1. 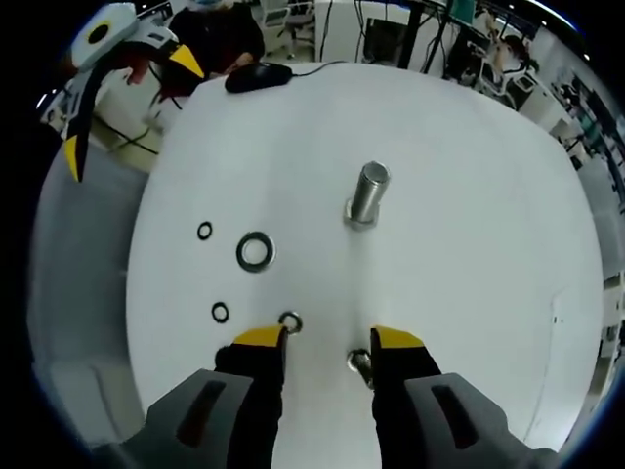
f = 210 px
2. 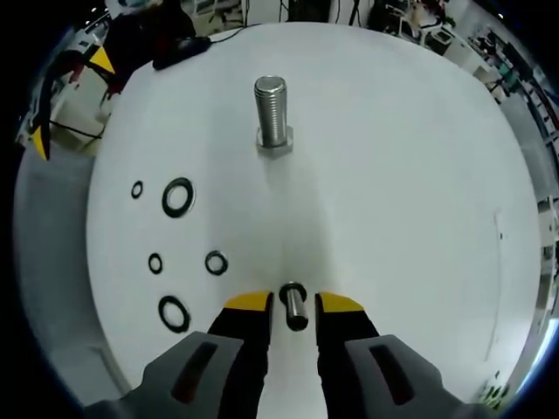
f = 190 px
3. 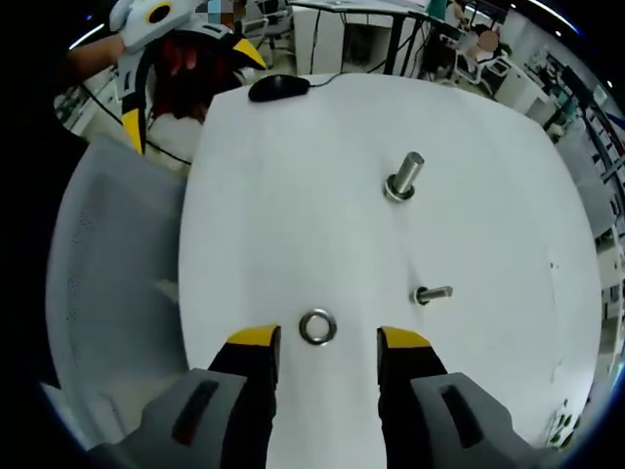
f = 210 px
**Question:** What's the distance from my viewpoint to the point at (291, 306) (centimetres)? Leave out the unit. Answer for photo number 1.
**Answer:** 15.8

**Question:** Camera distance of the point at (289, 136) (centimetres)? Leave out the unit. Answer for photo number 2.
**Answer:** 13.7

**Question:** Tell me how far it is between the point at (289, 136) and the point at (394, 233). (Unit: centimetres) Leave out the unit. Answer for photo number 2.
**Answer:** 11.6

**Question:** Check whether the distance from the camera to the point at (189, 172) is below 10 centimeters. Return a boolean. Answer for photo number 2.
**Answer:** False

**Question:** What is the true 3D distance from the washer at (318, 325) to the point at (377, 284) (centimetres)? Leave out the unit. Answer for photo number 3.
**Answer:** 7.1

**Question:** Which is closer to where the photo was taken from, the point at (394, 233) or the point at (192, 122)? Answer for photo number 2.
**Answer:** point at (394, 233)

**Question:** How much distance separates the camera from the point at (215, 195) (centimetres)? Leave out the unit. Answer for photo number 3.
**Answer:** 23.3

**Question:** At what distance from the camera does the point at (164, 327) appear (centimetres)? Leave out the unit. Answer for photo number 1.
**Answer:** 14.9

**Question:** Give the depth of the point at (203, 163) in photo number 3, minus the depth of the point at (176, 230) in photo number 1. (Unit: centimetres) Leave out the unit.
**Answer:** 7.2

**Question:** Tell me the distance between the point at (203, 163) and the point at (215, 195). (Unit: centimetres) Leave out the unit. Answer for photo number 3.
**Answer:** 6.9

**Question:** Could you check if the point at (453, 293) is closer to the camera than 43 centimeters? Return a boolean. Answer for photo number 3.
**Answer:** True

